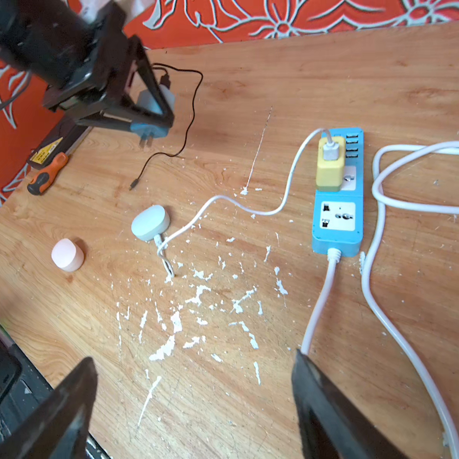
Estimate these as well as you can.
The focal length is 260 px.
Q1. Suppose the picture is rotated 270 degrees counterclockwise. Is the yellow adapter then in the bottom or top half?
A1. bottom

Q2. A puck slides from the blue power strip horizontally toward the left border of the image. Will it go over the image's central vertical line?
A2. yes

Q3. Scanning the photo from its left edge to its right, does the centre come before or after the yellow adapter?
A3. before

